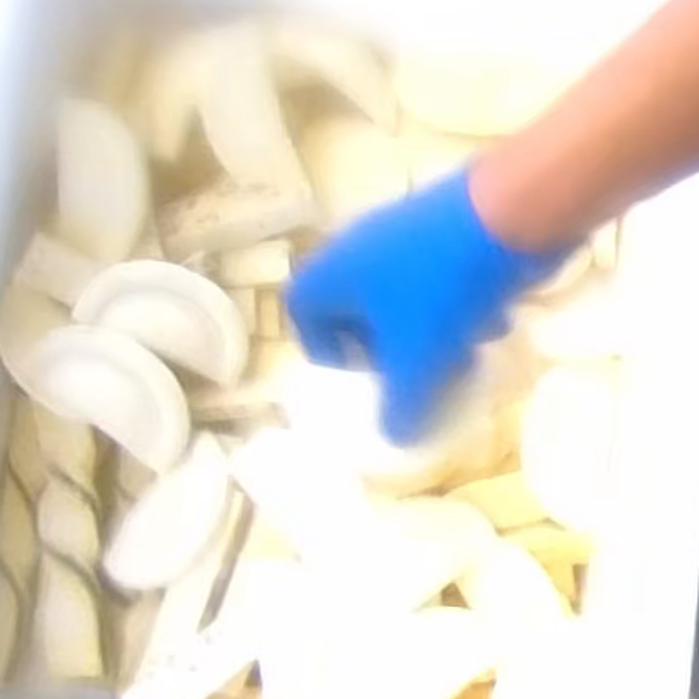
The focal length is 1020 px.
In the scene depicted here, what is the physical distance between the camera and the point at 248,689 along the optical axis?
1.485 ft

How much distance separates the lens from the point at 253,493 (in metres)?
0.492

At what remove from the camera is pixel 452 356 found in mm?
409

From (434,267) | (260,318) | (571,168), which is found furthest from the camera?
(260,318)

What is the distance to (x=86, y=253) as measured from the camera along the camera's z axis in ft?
1.658

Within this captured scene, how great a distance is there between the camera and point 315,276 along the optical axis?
0.431m

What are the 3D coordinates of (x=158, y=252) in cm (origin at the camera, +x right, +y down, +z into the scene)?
(-9.8, -5.0, 52.7)

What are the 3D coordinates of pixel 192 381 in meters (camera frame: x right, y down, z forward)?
(-0.080, 0.017, 0.517)

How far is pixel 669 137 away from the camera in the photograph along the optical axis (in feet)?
1.155

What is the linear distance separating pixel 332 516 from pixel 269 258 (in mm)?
142

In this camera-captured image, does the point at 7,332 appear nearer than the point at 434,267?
No

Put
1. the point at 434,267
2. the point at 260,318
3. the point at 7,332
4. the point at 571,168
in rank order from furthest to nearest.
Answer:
the point at 260,318 > the point at 7,332 > the point at 434,267 > the point at 571,168

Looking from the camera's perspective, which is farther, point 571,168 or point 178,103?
point 178,103

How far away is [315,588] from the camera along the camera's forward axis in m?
0.480

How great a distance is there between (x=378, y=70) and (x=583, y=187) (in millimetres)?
245

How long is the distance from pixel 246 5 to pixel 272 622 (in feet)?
1.078

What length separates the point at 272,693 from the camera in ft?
1.487

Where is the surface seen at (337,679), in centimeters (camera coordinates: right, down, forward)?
(-0.5, 15.0, 45.8)

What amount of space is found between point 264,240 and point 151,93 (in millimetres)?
100

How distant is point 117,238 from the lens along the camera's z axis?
51.4cm

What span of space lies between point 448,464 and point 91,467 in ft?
0.585

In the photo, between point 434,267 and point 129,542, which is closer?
point 434,267

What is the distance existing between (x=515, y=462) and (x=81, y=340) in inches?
8.77
